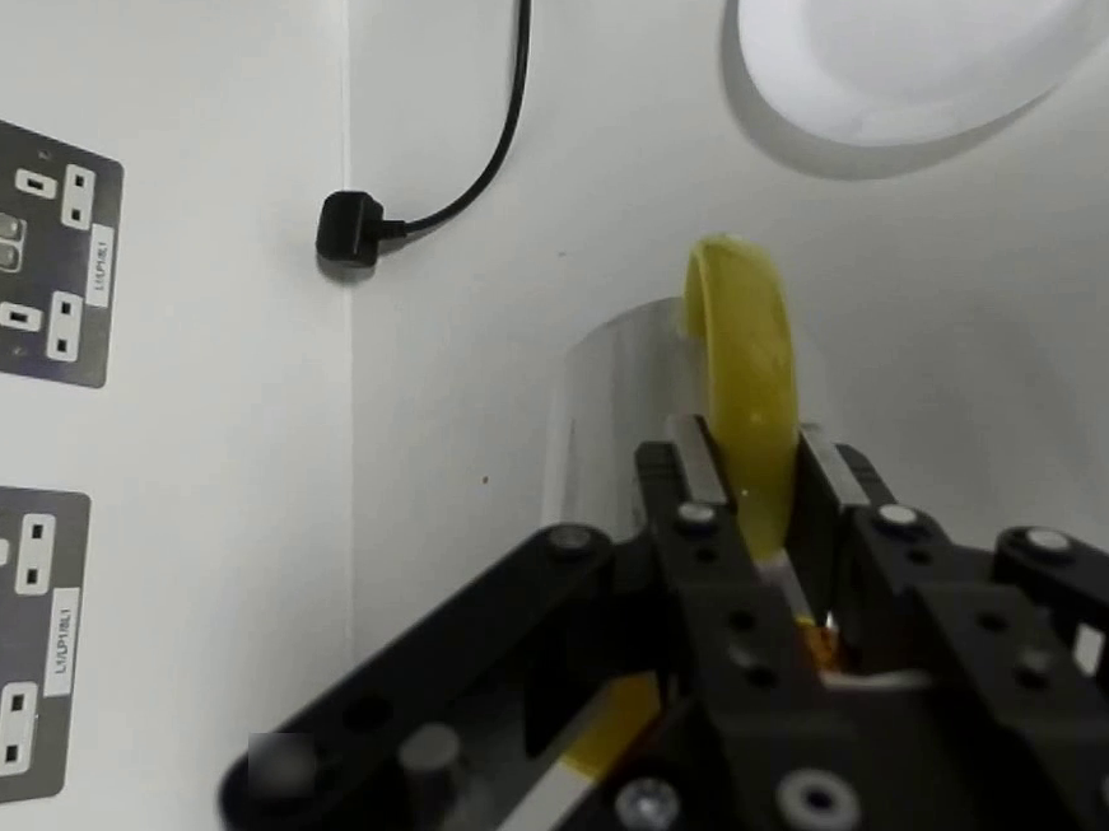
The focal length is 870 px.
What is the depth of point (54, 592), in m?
0.440
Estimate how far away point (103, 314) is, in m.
0.498
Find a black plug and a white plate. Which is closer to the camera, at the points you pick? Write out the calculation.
Black plug: pixel (352, 228), depth ≈ 58.6 cm
White plate: pixel (918, 18), depth ≈ 39.1 cm
Compare the depths: 39.1 < 58.6
Closer to the camera: white plate
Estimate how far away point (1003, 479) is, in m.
0.334
